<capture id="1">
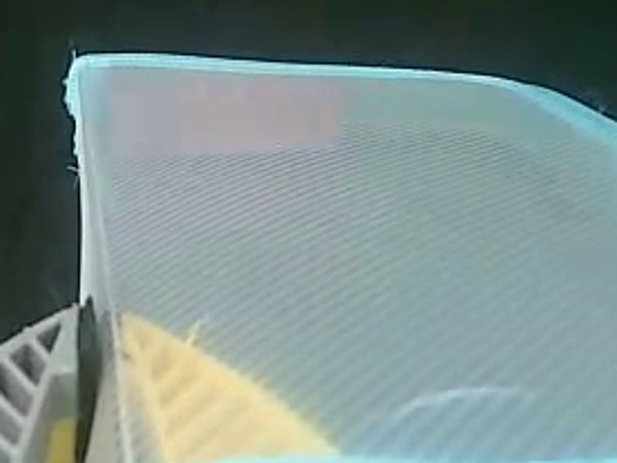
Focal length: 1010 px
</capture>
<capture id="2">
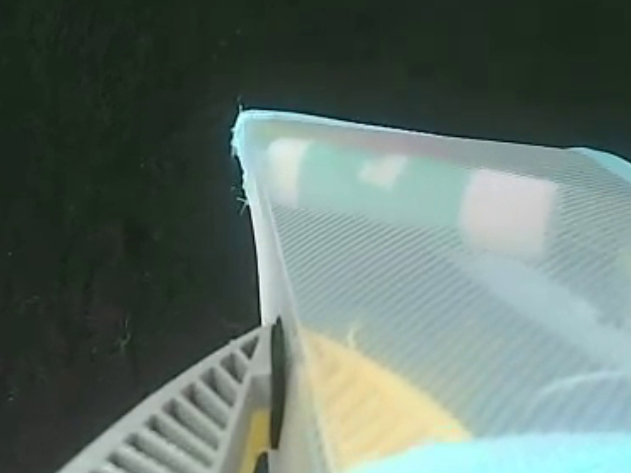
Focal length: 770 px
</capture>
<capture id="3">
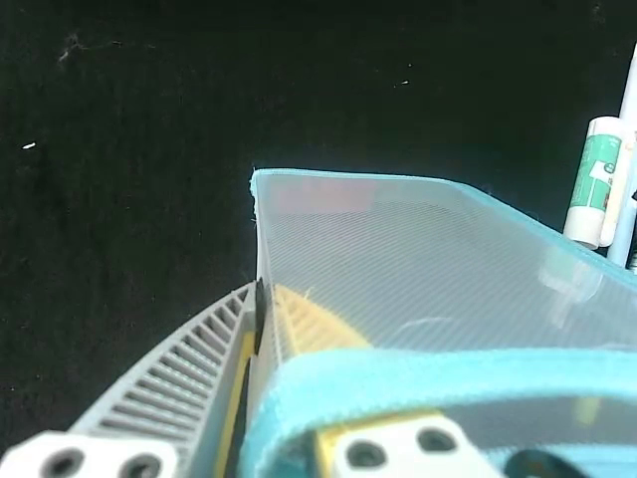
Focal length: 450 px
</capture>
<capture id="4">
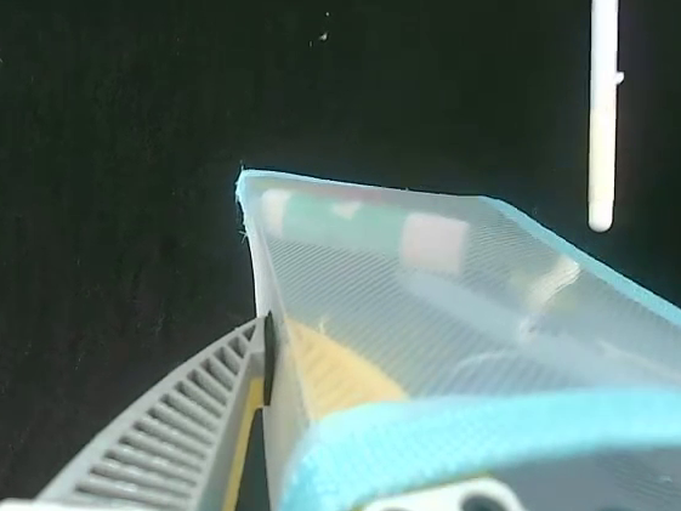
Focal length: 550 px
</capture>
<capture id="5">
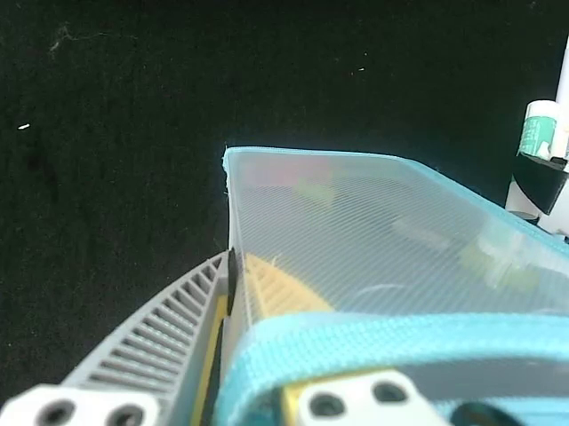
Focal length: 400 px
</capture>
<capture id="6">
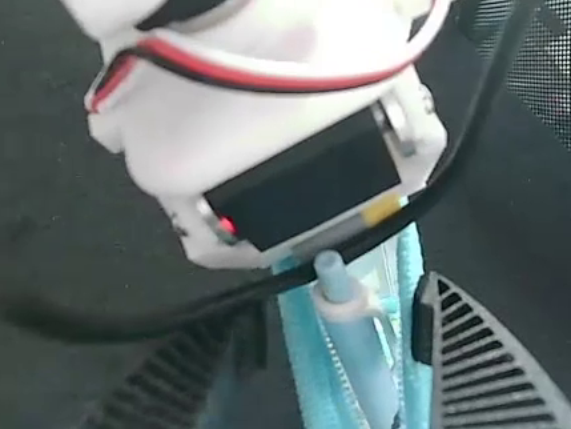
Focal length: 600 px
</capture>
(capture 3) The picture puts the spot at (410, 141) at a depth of 32.5 cm.
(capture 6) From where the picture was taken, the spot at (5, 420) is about 25.5 cm away.
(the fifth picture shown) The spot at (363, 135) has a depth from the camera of 32.8 cm.
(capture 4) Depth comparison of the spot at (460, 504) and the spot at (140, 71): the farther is the spot at (140, 71).
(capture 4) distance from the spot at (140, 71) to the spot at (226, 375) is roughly 19.7 cm
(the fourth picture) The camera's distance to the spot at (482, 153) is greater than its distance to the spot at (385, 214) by 4.2 cm.
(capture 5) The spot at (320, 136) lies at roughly 33.3 cm from the camera.
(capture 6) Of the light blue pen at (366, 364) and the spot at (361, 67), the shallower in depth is the spot at (361, 67).
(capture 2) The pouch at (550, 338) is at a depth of 17.9 cm.
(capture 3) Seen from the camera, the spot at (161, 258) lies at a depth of 34.6 cm.
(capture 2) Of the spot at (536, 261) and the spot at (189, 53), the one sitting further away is the spot at (189, 53).
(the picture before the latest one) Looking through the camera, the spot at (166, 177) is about 34.7 cm away.
